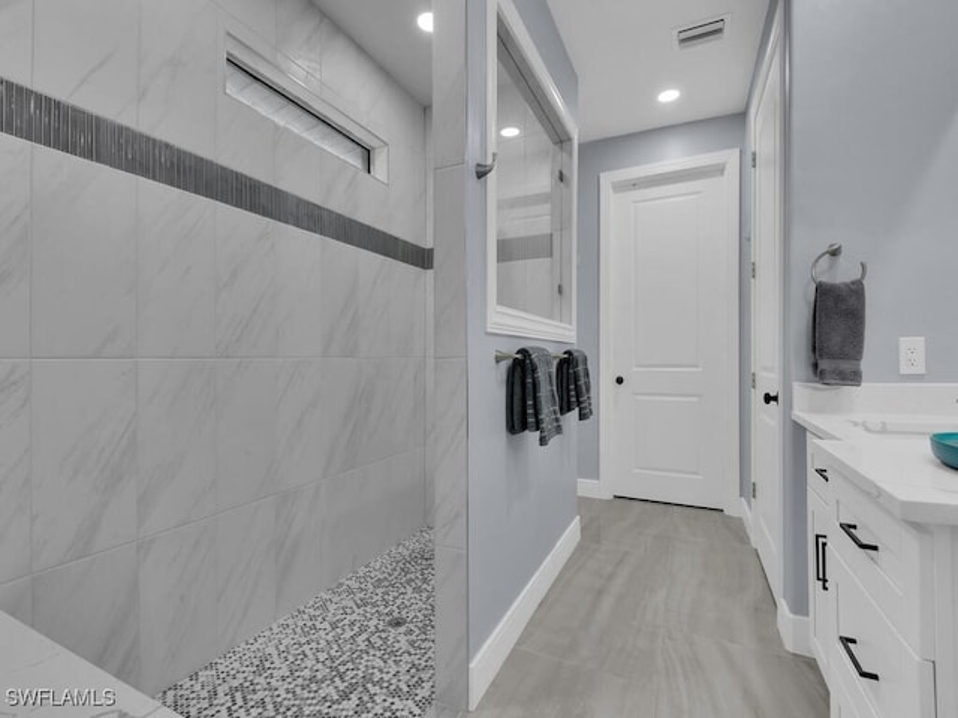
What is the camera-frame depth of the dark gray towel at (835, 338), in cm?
166.3
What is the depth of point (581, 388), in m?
2.44
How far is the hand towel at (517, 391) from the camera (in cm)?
178.7
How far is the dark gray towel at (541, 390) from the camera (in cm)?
178.9
